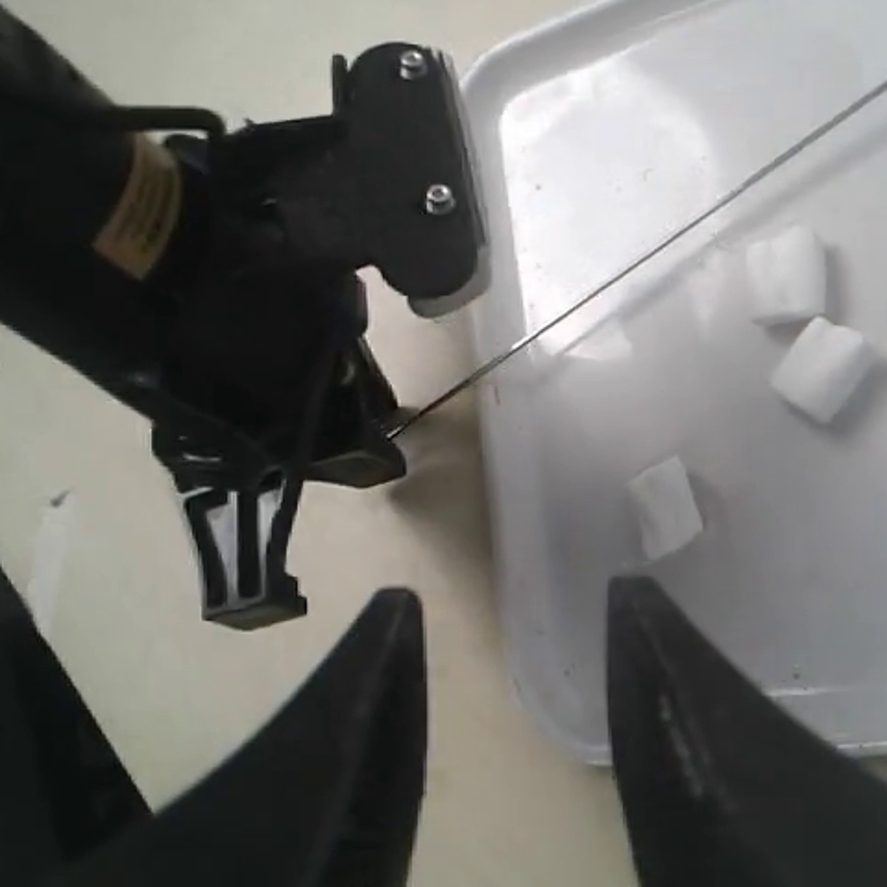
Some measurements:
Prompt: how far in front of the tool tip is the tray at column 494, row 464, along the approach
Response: approx. 189 mm

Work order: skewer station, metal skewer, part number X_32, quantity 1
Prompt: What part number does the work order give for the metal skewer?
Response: Part number X_32

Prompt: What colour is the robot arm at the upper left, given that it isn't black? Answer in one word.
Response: Black

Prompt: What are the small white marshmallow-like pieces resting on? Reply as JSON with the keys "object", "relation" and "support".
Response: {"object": "white marshmallow-like pieces", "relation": "on", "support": "tray"}

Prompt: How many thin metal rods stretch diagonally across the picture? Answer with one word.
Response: One

